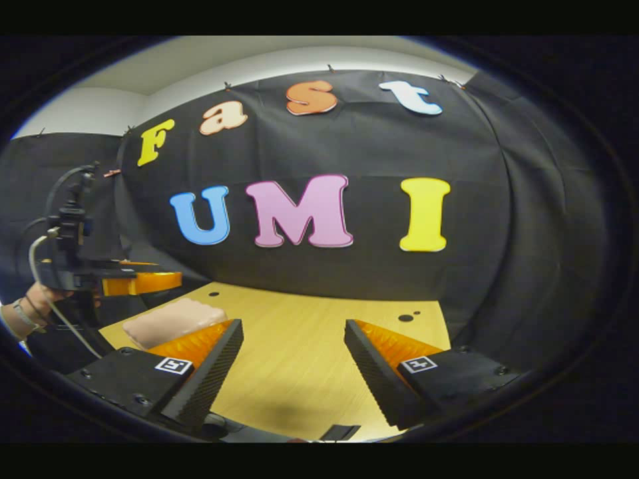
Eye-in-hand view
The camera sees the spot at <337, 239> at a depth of 734mm.
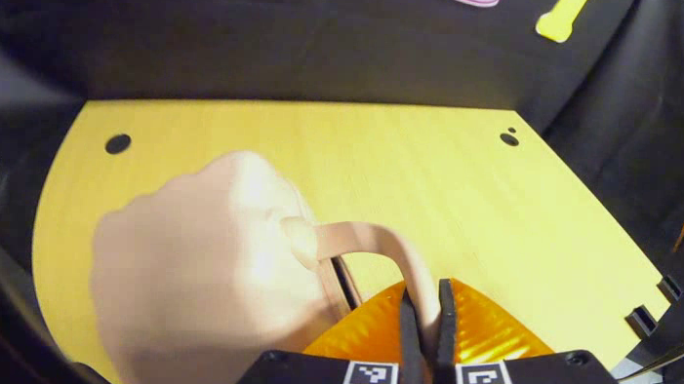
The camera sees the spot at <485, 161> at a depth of 630mm.
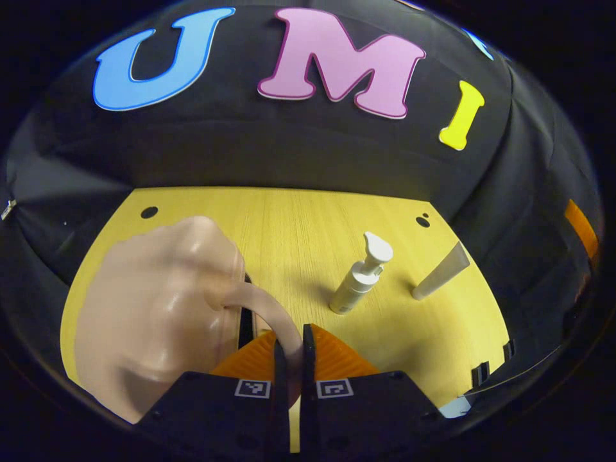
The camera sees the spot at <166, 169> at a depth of 450mm.
